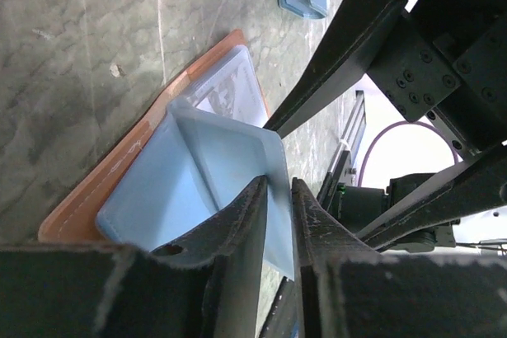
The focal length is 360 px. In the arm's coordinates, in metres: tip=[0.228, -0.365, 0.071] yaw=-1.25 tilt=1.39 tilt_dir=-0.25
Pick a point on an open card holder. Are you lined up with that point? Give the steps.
Open card holder: at (68, 219)
Going straight down, the gripper lands at: (278, 184)
Gap right in the picture: about -0.049 m
Gap up in the picture: about -0.012 m
Picture right, in the arm's axes = (cos(yaw), sin(yaw)) = (cos(-1.25), sin(-1.25)) = (0.315, -0.949)
Picture up, in the arm's axes = (-sin(yaw), cos(yaw)) = (0.949, 0.315)
Move = gap right * picture right + gap up * picture up = -0.049 * (0.315, -0.949) + (-0.012) * (0.949, 0.315) = (-0.027, 0.043) m
Goal = tip + move = (0.228, -0.365) + (-0.027, 0.043) = (0.201, -0.322) m
Length of the move = sqrt((-0.027)^2 + 0.043^2) = 0.051 m
Lined up (within 0.02 m)? 0.051 >= 0.02, so no
